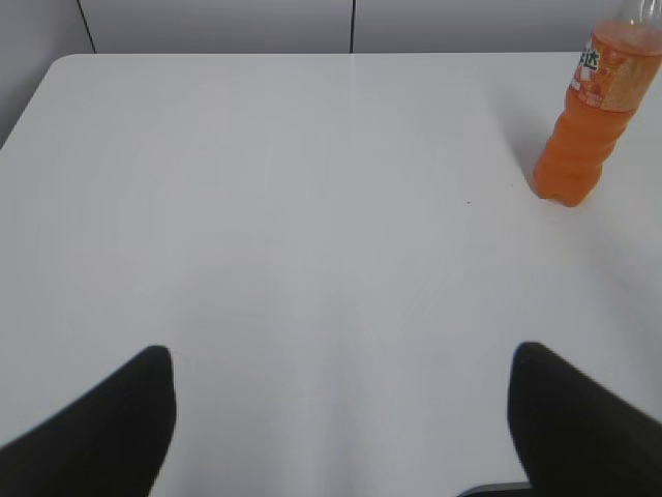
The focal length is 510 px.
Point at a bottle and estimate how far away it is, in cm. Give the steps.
Location: (591, 135)
Edges: (570, 82), (633, 116)
Size in the image = √((633 − 570)² + (116 − 82)²) = 72 px
Real size ≈ 5.8 cm
Distance = focal length × real size / size in the image = 510 × 5.8 / 72 = 41.1 cm
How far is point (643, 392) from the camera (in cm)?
35.9
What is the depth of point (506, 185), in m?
0.51
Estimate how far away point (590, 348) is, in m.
0.38
